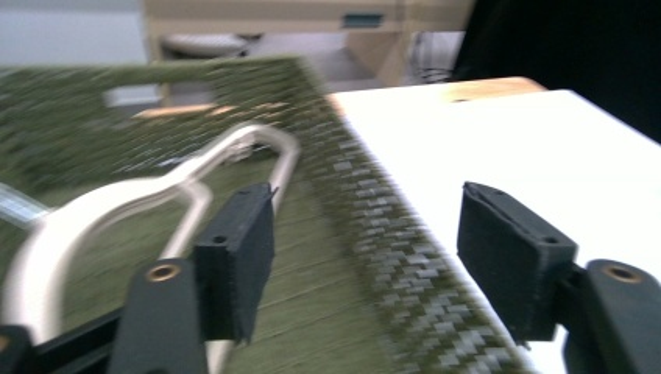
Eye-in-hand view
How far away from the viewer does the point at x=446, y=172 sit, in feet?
1.4 feet
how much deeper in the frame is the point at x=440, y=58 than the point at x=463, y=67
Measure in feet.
1.5 feet
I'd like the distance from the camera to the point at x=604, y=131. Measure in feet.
1.9 feet
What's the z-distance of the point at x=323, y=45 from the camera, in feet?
7.1 feet
